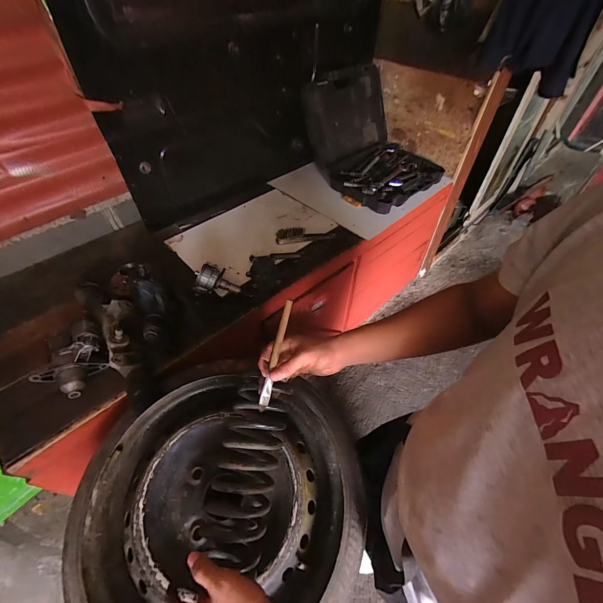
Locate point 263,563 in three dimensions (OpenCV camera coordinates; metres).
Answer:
(-0.053, 0.369, 0.413)

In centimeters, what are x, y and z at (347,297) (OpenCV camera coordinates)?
(20.3, -1.9, 129.2)

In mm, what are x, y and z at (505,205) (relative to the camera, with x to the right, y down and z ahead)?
(1483, -701, 2132)

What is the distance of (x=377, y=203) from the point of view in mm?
1115

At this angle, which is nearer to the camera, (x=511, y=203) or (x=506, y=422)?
(x=506, y=422)

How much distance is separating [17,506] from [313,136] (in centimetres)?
180.0

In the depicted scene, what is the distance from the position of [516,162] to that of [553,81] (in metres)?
1.187

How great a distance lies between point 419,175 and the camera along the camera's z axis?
4.007 ft

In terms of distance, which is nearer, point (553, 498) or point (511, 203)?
point (553, 498)

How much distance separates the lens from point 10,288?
2.911 feet

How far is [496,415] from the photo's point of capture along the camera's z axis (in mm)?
240

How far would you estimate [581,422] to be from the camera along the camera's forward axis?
7.04 inches

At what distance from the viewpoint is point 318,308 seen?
3.665ft

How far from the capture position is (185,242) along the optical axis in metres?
1.020

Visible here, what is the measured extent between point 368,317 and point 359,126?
929mm

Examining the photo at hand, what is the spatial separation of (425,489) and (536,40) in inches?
47.76

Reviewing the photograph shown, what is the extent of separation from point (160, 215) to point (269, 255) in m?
0.445

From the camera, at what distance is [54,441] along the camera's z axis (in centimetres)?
63.5

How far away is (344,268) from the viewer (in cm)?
107.4

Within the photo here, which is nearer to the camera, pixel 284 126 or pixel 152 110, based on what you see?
pixel 152 110

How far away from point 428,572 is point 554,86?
134.6 cm

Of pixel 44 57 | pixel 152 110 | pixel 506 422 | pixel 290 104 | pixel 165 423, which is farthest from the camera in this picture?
pixel 290 104

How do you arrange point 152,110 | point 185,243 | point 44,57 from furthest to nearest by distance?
point 185,243, point 152,110, point 44,57
